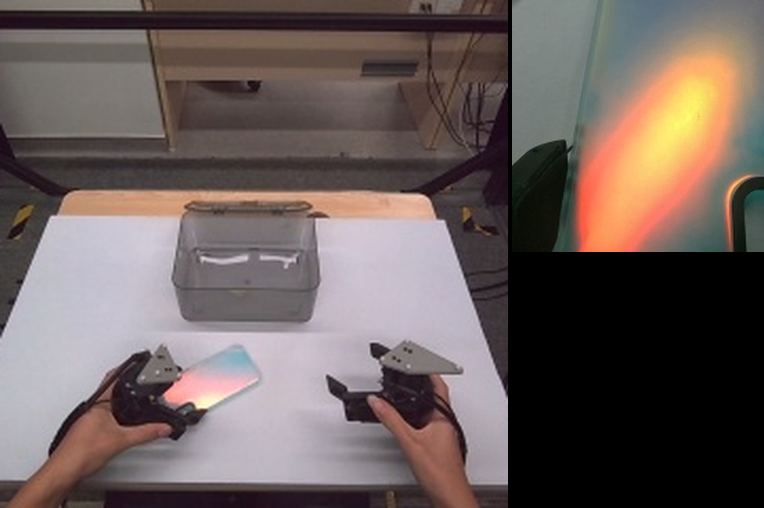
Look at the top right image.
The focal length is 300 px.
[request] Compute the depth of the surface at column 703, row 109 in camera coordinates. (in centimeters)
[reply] 10.0 centimeters
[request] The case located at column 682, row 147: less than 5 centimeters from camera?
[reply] No
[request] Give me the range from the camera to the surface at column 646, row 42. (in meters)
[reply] 0.129 meters
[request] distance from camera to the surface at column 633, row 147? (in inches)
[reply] 3.7 inches
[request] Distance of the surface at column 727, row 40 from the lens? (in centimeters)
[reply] 13.0 centimeters
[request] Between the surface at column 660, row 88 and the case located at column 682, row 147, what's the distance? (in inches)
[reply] 0.9 inches
